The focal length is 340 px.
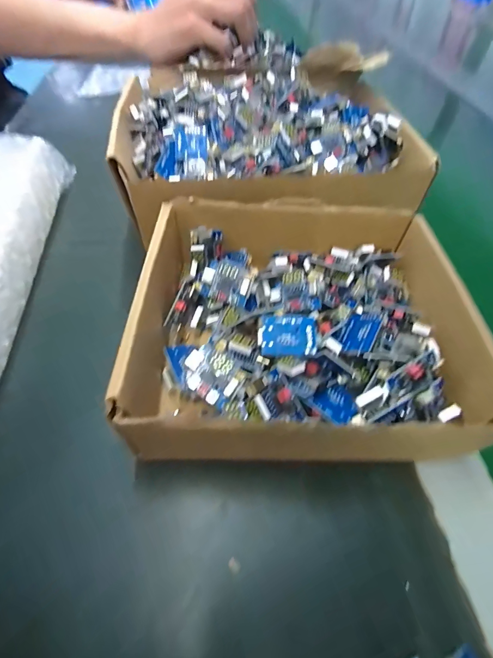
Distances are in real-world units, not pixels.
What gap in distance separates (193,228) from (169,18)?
0.271 m

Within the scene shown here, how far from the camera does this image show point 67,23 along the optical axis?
0.334 meters

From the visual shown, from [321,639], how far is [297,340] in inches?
4.83

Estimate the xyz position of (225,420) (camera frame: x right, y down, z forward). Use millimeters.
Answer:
(-7, 33, 127)

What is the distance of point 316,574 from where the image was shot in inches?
6.49

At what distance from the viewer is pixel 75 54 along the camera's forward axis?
36.0 cm

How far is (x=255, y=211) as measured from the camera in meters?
0.210

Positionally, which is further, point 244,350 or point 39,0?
point 39,0

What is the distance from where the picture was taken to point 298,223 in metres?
0.215

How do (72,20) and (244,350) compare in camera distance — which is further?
(72,20)

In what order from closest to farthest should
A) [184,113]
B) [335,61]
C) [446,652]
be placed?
[446,652] → [184,113] → [335,61]

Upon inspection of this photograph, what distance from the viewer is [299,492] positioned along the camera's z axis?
194mm

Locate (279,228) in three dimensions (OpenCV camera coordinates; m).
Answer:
(0.022, -0.066, 0.217)

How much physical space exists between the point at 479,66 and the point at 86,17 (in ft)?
4.400

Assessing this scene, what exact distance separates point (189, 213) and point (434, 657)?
0.752 ft

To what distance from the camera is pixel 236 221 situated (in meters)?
0.215

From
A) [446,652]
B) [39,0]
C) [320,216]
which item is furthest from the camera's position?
[39,0]

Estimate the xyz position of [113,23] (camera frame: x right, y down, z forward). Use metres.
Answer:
(-0.135, -0.312, 0.337)

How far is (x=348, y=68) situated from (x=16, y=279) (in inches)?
12.28

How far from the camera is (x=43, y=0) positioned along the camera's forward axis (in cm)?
33.0

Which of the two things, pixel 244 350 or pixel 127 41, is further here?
pixel 127 41

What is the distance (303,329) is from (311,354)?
0.046 feet

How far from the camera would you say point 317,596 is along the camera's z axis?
15.7 cm
